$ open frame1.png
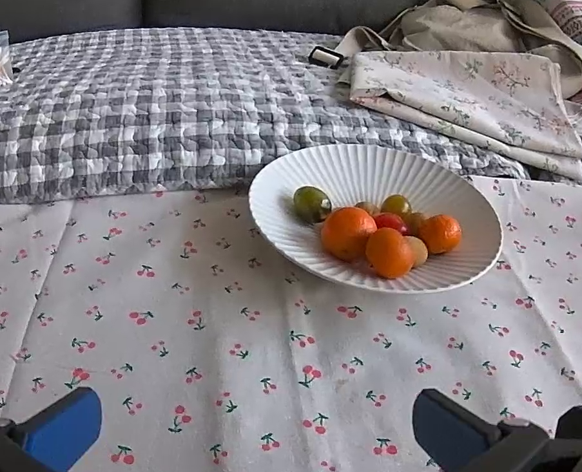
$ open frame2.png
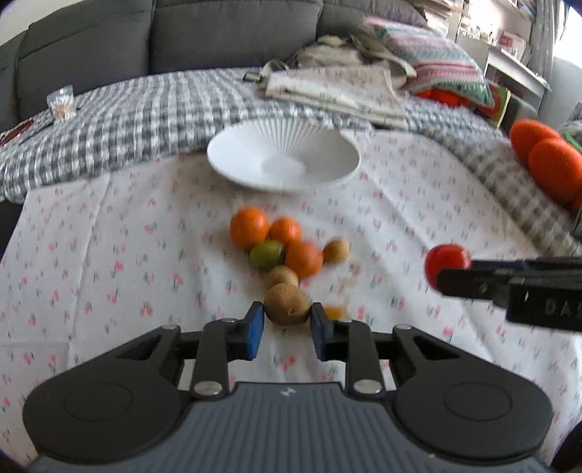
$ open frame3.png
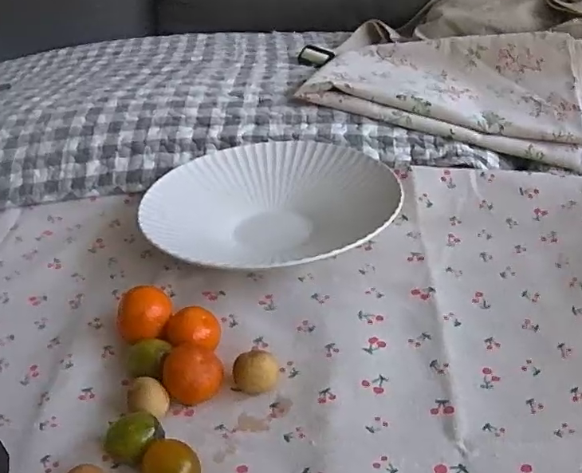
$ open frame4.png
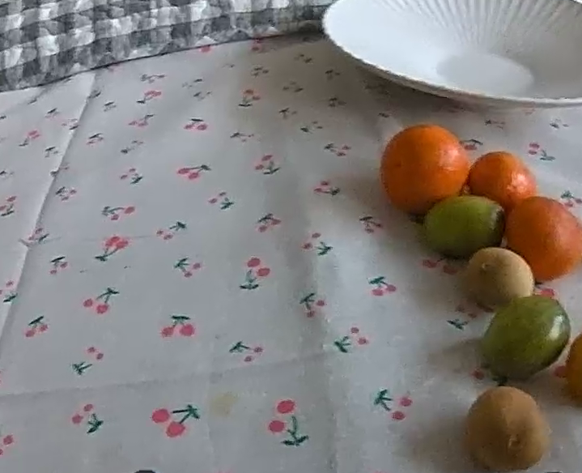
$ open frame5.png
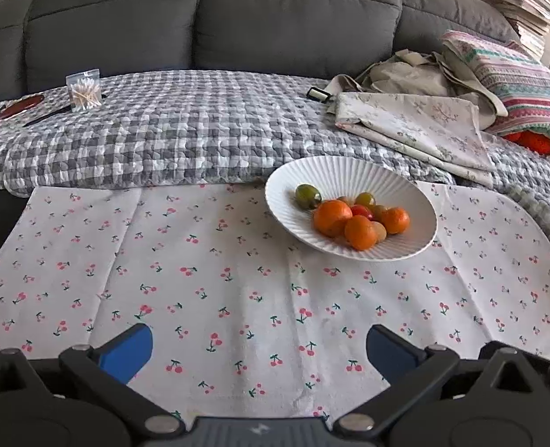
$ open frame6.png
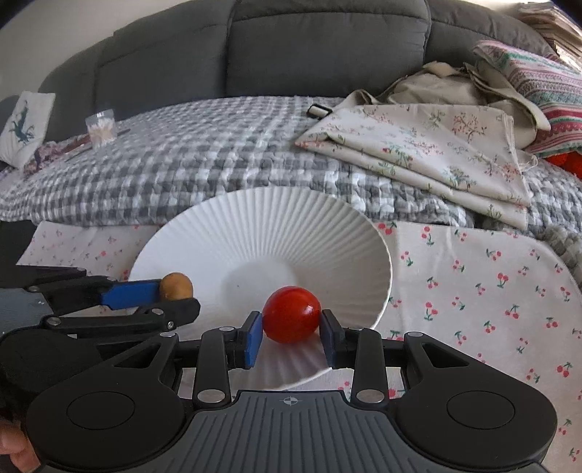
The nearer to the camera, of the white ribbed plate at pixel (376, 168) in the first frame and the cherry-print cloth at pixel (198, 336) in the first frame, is the cherry-print cloth.
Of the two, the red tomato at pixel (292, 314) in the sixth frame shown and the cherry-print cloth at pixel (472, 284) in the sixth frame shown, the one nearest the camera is the red tomato.
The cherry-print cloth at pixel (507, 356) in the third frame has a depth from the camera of 0.36 meters.
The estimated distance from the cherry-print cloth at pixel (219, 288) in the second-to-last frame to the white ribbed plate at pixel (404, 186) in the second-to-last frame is 0.29 meters.
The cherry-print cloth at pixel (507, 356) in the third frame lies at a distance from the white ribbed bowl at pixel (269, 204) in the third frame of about 0.26 meters.
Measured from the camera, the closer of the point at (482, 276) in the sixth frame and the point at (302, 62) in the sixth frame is the point at (482, 276) in the sixth frame.
